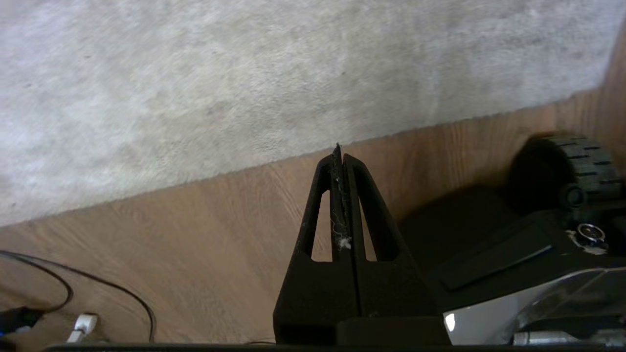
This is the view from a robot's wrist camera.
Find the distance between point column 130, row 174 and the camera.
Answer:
about 51.1 centimeters
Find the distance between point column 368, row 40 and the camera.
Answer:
about 37.7 centimeters
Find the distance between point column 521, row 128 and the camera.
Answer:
about 46.8 centimeters
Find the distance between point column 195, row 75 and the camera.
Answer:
about 40.1 centimeters
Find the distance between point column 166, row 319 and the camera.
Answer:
about 82.5 centimeters
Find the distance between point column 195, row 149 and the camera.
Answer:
about 47.6 centimeters
